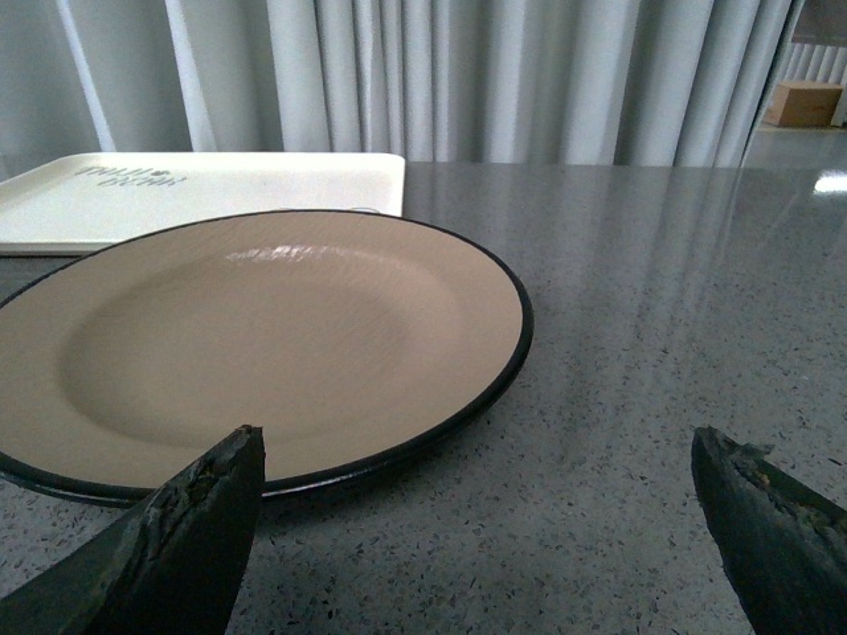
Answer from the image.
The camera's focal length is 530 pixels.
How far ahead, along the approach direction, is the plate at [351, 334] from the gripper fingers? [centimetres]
14.9 centimetres
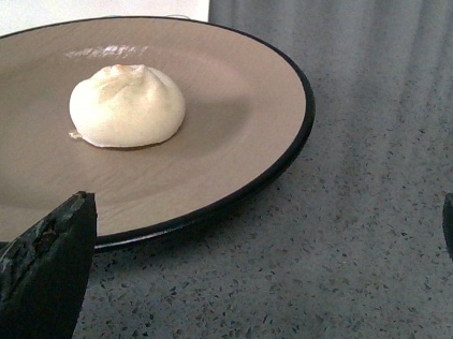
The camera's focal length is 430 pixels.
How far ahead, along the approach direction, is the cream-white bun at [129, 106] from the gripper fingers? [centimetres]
10.4 centimetres
